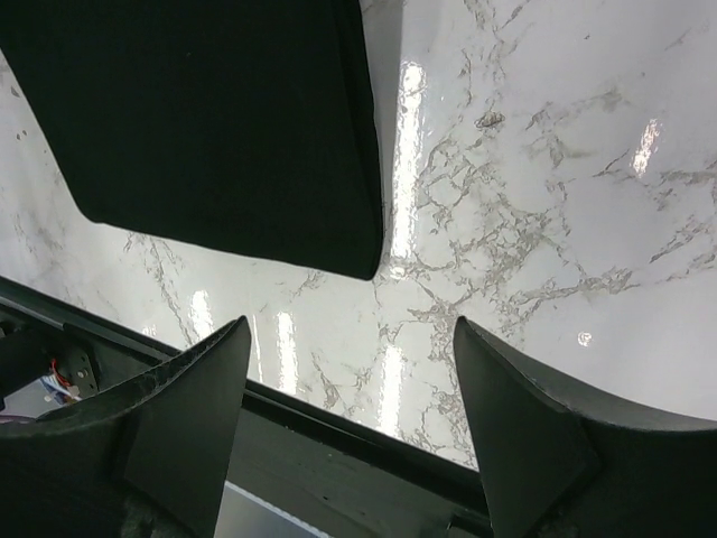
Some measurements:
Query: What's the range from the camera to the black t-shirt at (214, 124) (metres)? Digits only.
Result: 0.271
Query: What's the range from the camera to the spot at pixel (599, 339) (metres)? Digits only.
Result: 0.224
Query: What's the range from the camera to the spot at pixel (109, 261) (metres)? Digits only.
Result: 0.405
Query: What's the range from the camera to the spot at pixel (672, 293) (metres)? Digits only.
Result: 0.200
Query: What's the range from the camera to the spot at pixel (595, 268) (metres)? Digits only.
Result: 0.211
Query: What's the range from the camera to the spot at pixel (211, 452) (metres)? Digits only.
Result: 0.109
